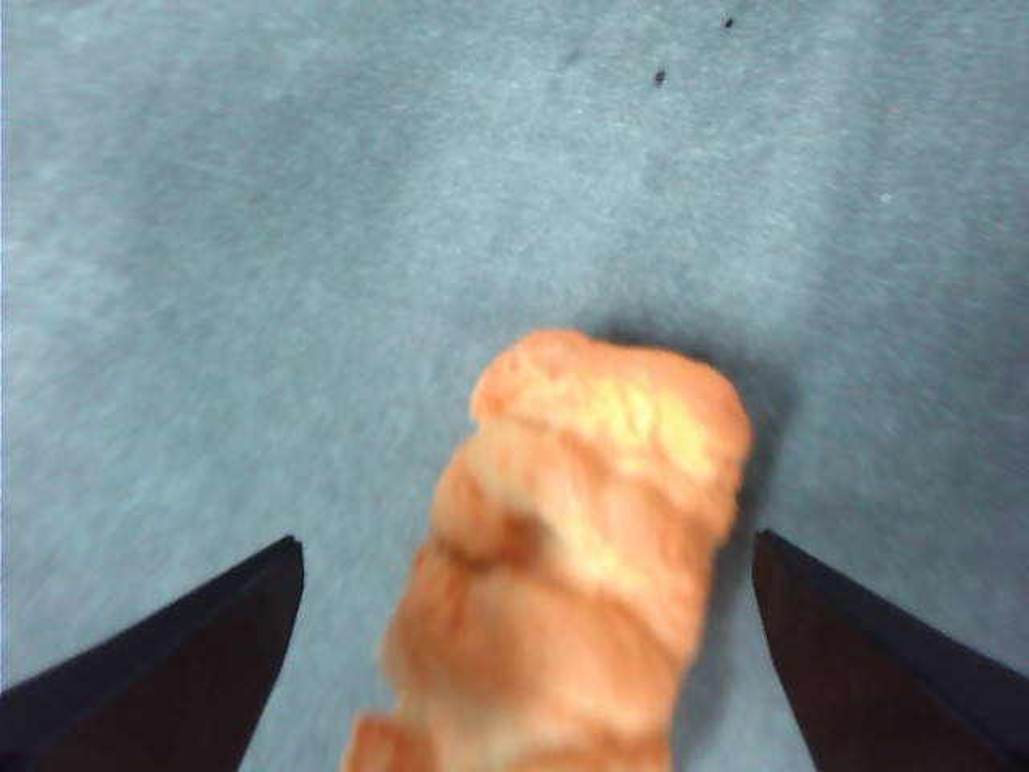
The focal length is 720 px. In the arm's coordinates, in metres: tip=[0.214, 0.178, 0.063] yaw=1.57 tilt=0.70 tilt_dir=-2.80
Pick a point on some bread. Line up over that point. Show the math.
Bread: at (578, 547)
Where the gripper would land: (542, 559)
Error right in the picture ≈ 0.007 m
Error up in the picture ≈ 0.002 m
Picture right, in the arm's axes = (cos(yaw), sin(yaw)) = (cos(1.57), sin(1.57)) = (0.001, 1.000)
Picture up, in the arm's axes = (-sin(yaw), cos(yaw)) = (-1.000, 0.001)
Move = error right * picture right + error up * picture up = 0.007 * (0.001, 1.000) + 0.002 * (-1.000, 0.001) = (-0.002, 0.007) m
Target = tip + move = (0.214, 0.178) + (-0.002, 0.007) = (0.212, 0.185) m
Distance to move = sqrt((-0.002)^2 + 0.007^2) = 0.007 m
Lined up before the move (within 0.02 m)? 0.007 < 0.02, so yes
